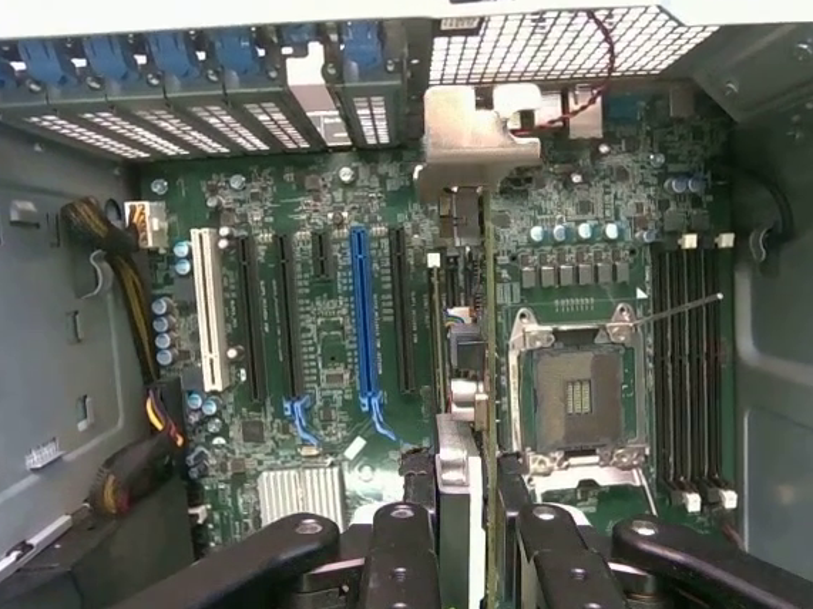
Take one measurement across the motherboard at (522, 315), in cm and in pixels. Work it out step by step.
True span: about 31.5 cm
Edges: (157, 331), (731, 306)
Apparent span = sqrt((731 - 157)^2 + (331 - 306)^2) = 575 px
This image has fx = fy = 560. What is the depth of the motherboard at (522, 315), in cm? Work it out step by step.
Depth = focal length * true span / apparent span = 560 * 31.5 / 575 = 30.7 cm
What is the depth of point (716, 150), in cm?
30.8
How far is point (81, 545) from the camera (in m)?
0.213
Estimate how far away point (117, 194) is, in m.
0.287
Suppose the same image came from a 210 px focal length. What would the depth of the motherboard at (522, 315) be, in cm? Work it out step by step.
Depth = focal length * true span / apparent span = 210 * 31.5 / 575 = 11.5 cm
